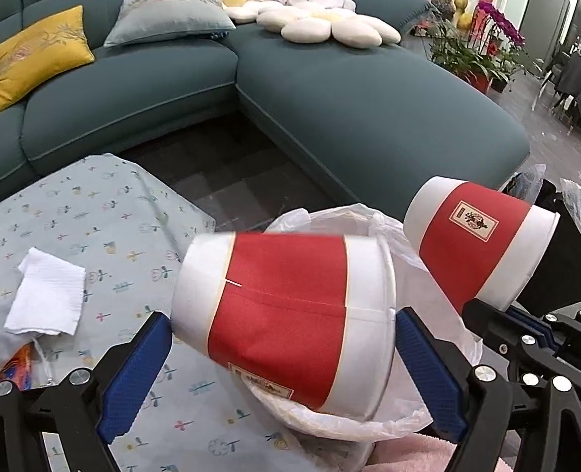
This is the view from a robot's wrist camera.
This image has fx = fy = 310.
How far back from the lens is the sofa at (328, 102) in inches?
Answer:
I'd say 25.5 inches.
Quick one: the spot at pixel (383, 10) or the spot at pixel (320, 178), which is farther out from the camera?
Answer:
The spot at pixel (383, 10) is the farther one.
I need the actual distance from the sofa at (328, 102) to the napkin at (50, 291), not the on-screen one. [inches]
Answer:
They're about 25.2 inches apart.
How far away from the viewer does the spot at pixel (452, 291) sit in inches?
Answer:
I'd estimate 6.4 inches.
